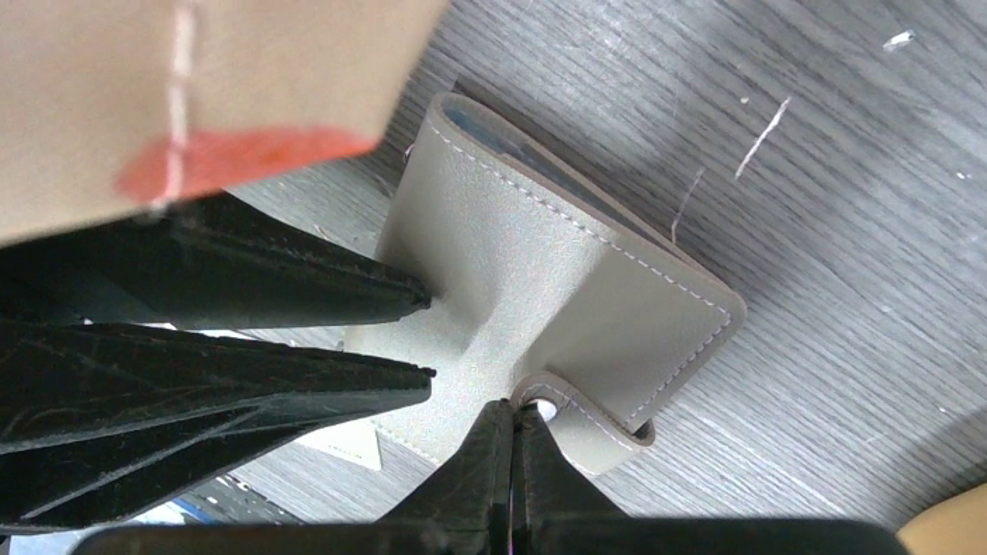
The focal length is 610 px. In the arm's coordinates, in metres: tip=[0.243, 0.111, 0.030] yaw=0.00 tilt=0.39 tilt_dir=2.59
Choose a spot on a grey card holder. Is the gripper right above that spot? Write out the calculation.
Grey card holder: pixel (579, 316)
Spot straight below the gripper: (544, 357)
Gap right in the image ≈ 0.014 m
Gap up in the image ≈ 0.030 m
Image right, in the arm's axes = (cos(yaw), sin(yaw)) = (cos(0.00), sin(0.00)) = (1.000, 0.000)
Image up, in the arm's axes = (-sin(yaw), cos(yaw)) = (0.000, 1.000)
Move = gap right · image right + gap up · image up = 0.014 · (1.000, 0.000) + 0.030 · (0.000, 1.000) = (0.014, 0.030) m
New position = tip + move = (0.243, 0.111) + (0.014, 0.030) = (0.257, 0.141) m
Length of the move = √(0.014² + 0.030²) = 0.033 m
Lined up (within 0.02 m)? 0.033 ≥ 0.02, so no
